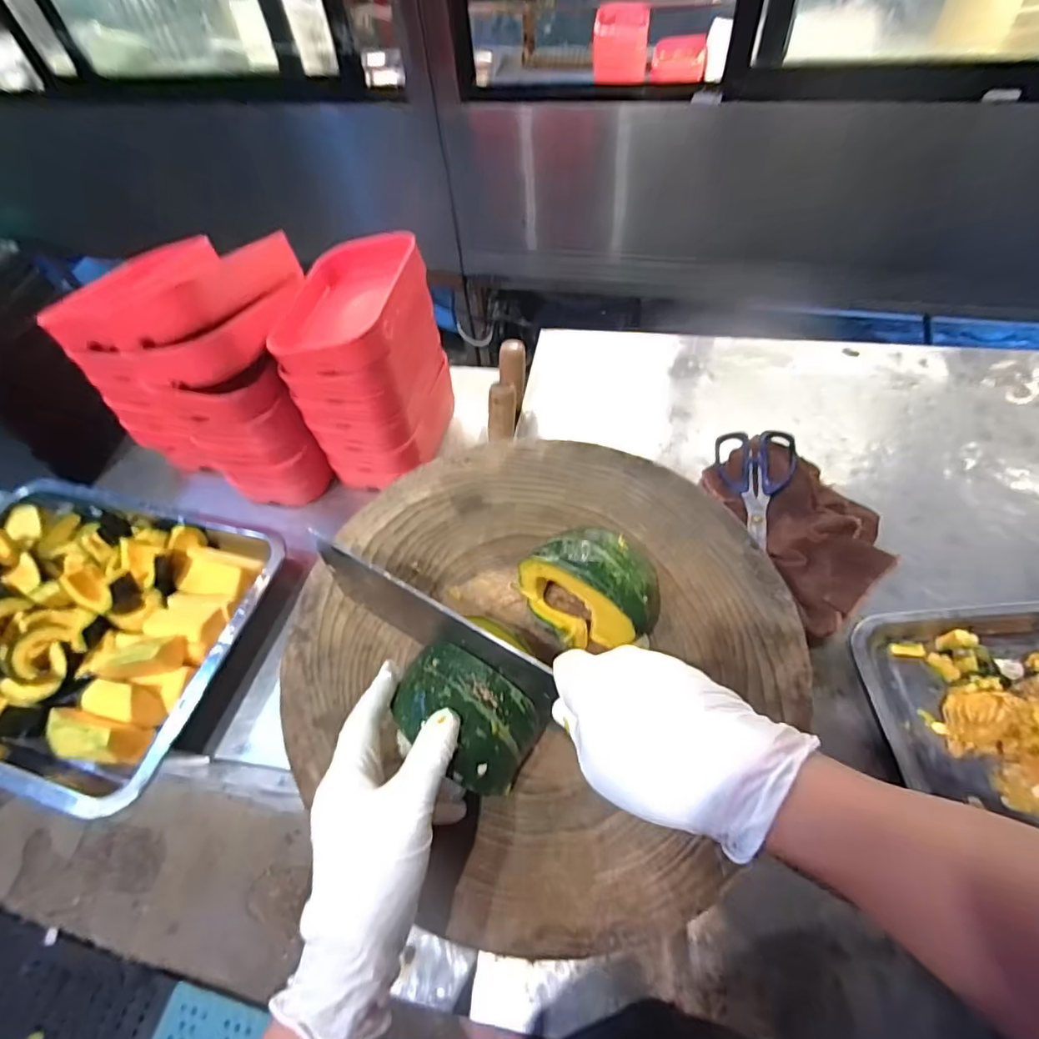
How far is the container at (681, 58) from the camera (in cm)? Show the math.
Endpoints: (650, 58), (705, 58)
True size: about 12.6 cm
Size in the image = 705 - 650 = 55 px
Focal length: about 530 px
Depth = focal length * true size / size in the image = 530 * 12.6 / 55 = 121.4 cm
